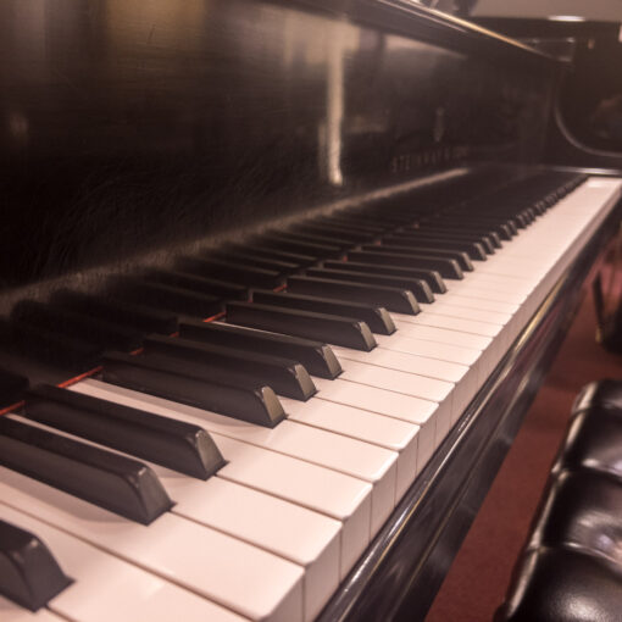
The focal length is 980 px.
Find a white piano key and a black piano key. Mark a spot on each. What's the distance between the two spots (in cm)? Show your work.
White piano key: pixel (284, 443), depth ~ 39.5 cm
Black piano key: pixel (127, 431), depth ~ 38.5 cm
Offset across the image ~ 6.2 cm
Depth offset = 39.5 - 38.5 = 1.0 cm
Total distance = sqrt(offset across the image**2 + depth offset**2) = sqrt(6.2**2 + 1.0**2) = 6.3 cm
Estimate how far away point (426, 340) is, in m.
0.512
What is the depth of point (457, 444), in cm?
47.1
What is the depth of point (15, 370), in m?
0.415
